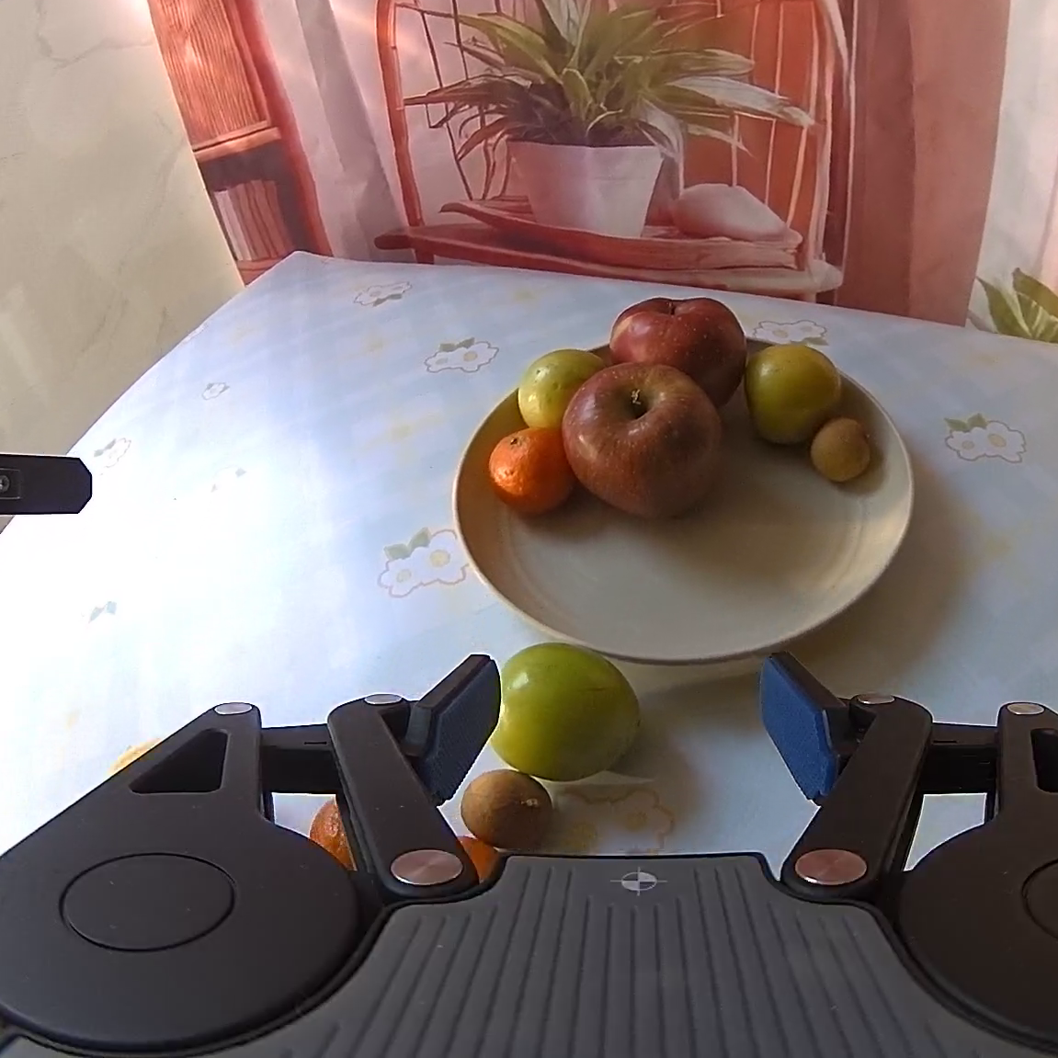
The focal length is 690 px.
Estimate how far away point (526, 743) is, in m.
0.20
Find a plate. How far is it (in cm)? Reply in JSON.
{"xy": [777, 550], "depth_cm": 28.1}
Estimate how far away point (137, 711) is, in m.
0.25
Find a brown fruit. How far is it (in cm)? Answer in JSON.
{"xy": [506, 806], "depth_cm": 19.7}
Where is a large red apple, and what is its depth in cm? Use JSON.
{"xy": [639, 429], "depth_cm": 26.1}
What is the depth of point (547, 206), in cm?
57.1
